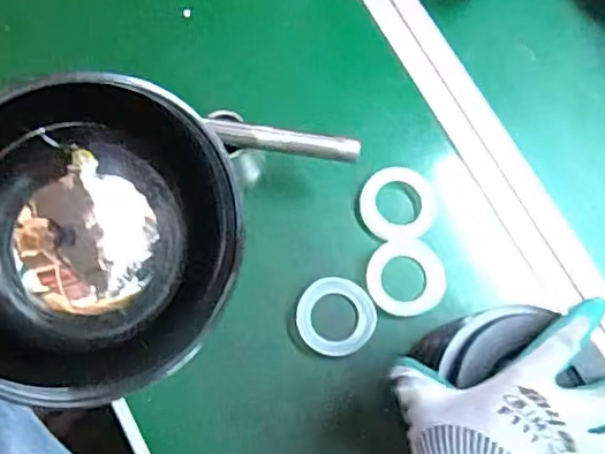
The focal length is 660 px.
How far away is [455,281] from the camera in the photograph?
521 millimetres

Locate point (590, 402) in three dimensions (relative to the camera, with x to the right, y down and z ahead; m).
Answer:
(0.168, 0.103, 0.395)

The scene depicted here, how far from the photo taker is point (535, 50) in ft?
1.932

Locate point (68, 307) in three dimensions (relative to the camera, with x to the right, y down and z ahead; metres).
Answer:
(-0.101, 0.035, 0.277)

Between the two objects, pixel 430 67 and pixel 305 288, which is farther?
pixel 430 67

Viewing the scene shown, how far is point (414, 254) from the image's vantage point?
523 mm

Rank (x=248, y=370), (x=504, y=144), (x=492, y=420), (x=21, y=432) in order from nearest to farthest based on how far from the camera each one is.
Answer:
(x=492, y=420), (x=21, y=432), (x=248, y=370), (x=504, y=144)

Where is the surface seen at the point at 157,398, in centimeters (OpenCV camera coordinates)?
(-11.0, 12.9, 48.8)

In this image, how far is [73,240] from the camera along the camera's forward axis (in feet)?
0.897

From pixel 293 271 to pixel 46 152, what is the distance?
0.273 meters

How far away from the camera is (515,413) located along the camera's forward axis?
1.198ft

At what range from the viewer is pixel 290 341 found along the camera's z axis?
50.2cm

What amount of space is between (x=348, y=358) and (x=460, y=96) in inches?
9.83

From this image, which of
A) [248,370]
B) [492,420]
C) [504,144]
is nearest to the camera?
[492,420]

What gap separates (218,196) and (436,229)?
11.58 inches

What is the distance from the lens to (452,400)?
388 mm

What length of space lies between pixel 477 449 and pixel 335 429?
0.540 ft

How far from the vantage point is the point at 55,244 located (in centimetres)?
27.3

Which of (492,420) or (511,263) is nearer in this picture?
(492,420)

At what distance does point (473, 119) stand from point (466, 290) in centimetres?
15.4

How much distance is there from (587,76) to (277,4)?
0.277 metres

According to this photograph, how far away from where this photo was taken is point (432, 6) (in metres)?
0.596

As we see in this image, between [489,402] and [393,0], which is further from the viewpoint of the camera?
[393,0]
